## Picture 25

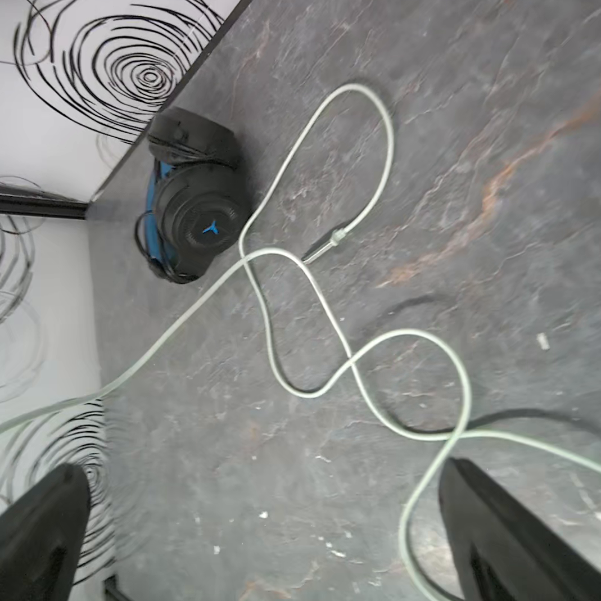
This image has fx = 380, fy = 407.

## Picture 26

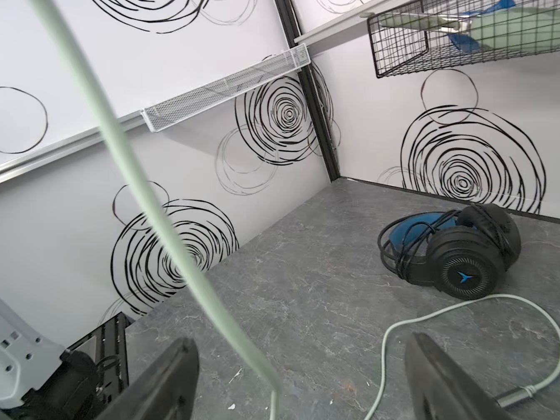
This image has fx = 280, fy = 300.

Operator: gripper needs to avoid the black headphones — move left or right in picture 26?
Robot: left
